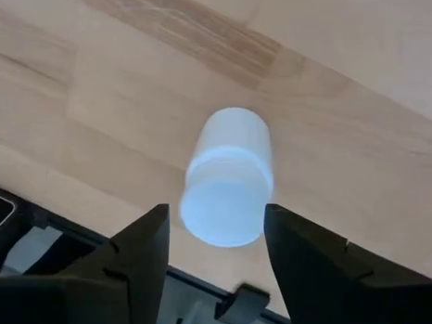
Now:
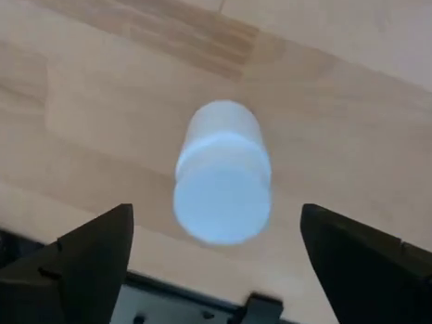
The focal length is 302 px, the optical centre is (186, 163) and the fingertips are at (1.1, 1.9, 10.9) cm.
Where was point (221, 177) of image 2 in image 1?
[226, 190]
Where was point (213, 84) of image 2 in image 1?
[231, 90]
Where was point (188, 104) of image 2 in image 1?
[205, 106]
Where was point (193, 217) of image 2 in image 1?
[197, 223]
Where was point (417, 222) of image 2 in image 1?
[408, 240]
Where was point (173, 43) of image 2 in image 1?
[197, 47]
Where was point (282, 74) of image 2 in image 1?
[298, 89]
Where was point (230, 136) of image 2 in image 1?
[238, 150]
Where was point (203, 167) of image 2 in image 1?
[211, 179]
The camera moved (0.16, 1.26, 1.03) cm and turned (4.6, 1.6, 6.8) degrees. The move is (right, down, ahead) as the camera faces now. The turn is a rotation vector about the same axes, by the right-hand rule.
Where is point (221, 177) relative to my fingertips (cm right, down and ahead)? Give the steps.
Match in image 1: (226, 190)
Lens distortion: small
Corrected for the turn = (226, 190) rotated by (-4.6, -1.6, -6.8) degrees = (222, 210)
Shift in y = 210 - 177 = 33 px
Pixels from centre = 210 - 163 = 47 px
Depth = (focal length * move down - pixels from centre * move ahead) / shift = (302 * 1.26 - 47 * 1.03) / 33 = (380.52 - 48.41) / 33 = 332.11 / 33 = 10.1 cm
Right of the camera = (x - centre x) * depth / focal length = (221 - 186) * 10.1 / 302 = 1.2 cm
Down from the camera = (y - centre y) * depth / focal length = (177 - 163) * 10.1 / 302 = 0.5 cm
Offset = (right, down, depth) - fingertips = (1.2, 0.5, 10.1) - (1.1, 1.9, 10.9) = (0.1, -1.4, -0.8) cm
Between the fingers? maybe
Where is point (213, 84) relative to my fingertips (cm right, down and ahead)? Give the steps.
Match in image 1: (231, 90)
Lens distortion: small
Corrected for the turn = (231, 90) rotated by (-4.6, -1.6, -6.8) degrees = (214, 111)
Shift in y = 111 - 84 = 27 px
Pixels from centre = 111 - 163 = -52 px
Depth = (focal length * move down - pixels from centre * move ahead) / shift = (302 * 1.26 - (-52) * 1.03) / 27 = (380.52 - (-53.56)) / 27 = 434.08 / 27 = 16.1 cm
Right of the camera = (x - centre x) * depth / focal length = (213 - 186) * 16.1 / 302 = 1.4 cm
Down from the camera = (y - centre y) * depth / focal length = (84 - 163) * 16.1 / 302 = -4.2 cm
Offset = (right, down, depth) - fingertips = (1.4, -4.2, 16.1) - (1.1, 1.9, 10.9) = (0.3, -6.1, 5.2) cm
Between the fingers? no
